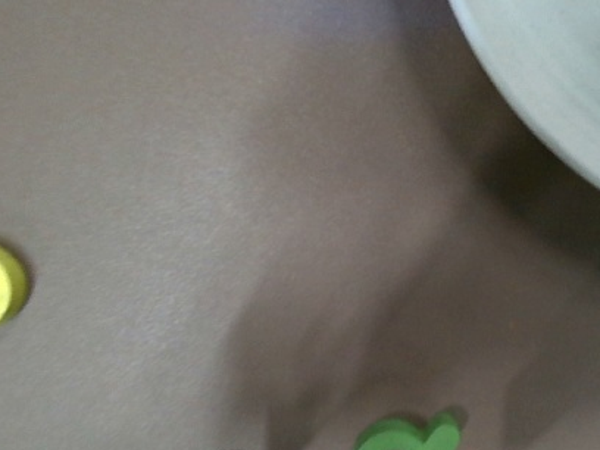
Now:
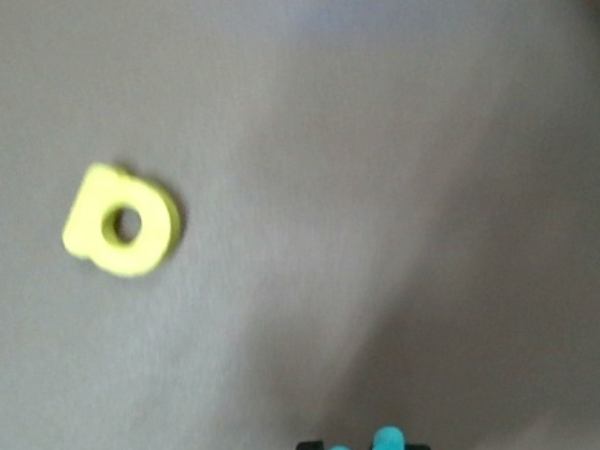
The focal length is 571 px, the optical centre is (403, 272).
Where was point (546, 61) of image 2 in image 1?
[384, 158]
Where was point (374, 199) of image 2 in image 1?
[214, 275]
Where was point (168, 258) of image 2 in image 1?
[12, 315]
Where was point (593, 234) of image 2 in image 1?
[423, 321]
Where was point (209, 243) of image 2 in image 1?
[53, 305]
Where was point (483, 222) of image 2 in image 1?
[318, 304]
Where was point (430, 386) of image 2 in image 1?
[263, 449]
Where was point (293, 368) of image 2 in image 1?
[132, 426]
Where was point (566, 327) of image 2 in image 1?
[394, 404]
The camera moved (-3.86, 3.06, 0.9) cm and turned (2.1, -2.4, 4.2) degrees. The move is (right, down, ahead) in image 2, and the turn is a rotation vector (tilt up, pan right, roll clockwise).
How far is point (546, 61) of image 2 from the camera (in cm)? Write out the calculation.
In image 1: (384, 158)
Lens distortion: small
With the camera's turn undone = (384, 158) rotated by (-2.1, 2.4, -4.2) degrees = (400, 180)
Parallax in x = 400 - 546 = -146 px
Pixels from centre = 400 - 403 = -3 px
Depth = (focal length * move right - pixels from centre * move ahead) / parallax = (571 * (-3.86) - (-3) * 0.9) / (-146) = (-2204.06 - (-2.7)) / (-146) = -2201.36 / (-146) = 15.1 cm
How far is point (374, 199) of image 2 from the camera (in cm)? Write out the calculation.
In image 1: (214, 275)
Lens distortion: small
With the camera's turn undone = (214, 275) rotated by (-2.1, 2.4, -4.2) degrees = (241, 309)
Parallax in x = 241 - 374 = -133 px
Pixels from centre = 241 - 403 = -162 px
Depth = (focal length * move right - pixels from centre * move ahead) / parallax = (571 * (-3.86) - (-162) * 0.9) / (-133) = (-2204.06 - (-145.8)) / (-133) = -2058.26 / (-133) = 15.5 cm
